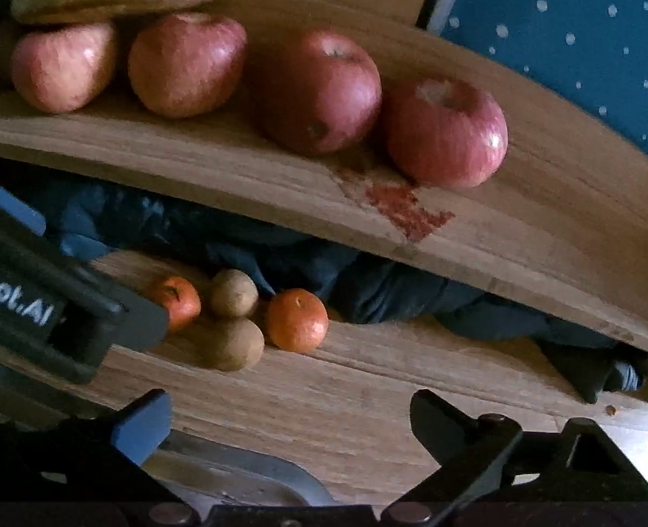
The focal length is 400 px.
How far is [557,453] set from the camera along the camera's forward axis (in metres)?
0.071

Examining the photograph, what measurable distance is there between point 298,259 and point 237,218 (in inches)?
1.53

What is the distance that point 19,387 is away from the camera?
0.142 meters

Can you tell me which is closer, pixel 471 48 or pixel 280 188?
pixel 280 188

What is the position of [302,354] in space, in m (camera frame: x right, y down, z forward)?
(-0.011, 0.048, 0.211)

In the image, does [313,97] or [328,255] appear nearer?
[313,97]

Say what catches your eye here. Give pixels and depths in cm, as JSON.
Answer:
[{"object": "apples", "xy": [314, 90], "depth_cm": 17.9}]

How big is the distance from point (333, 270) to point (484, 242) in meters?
0.082

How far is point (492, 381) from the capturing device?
230mm

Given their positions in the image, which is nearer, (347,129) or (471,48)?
(347,129)

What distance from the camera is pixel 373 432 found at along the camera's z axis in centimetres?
19.2

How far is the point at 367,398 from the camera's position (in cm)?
20.4

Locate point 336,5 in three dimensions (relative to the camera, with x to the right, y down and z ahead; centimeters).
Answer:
(1.0, -15.2, 20.6)

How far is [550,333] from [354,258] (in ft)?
0.474

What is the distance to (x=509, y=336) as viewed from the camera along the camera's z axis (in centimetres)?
24.1

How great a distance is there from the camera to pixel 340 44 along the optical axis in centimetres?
18.8

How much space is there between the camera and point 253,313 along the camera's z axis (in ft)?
0.700

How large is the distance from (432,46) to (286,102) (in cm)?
10.1
